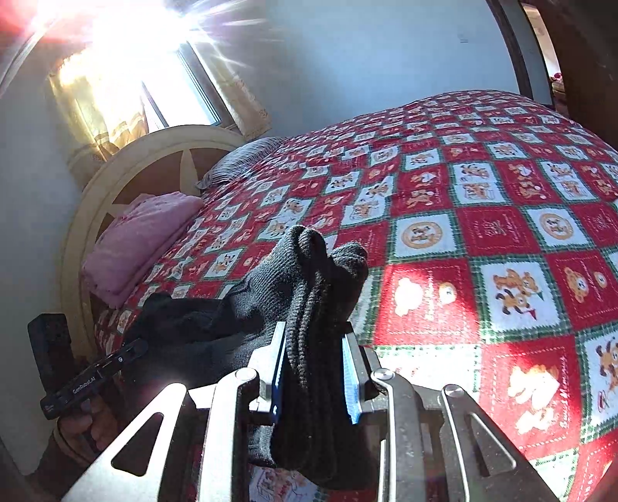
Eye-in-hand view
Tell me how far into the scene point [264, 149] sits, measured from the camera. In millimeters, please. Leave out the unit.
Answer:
1325
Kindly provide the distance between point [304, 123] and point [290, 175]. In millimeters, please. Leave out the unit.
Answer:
1877
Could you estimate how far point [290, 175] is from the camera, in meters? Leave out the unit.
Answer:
0.687
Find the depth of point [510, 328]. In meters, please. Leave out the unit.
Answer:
0.140
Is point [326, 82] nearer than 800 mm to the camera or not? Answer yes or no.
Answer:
No.
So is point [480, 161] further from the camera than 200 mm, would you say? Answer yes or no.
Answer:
Yes.
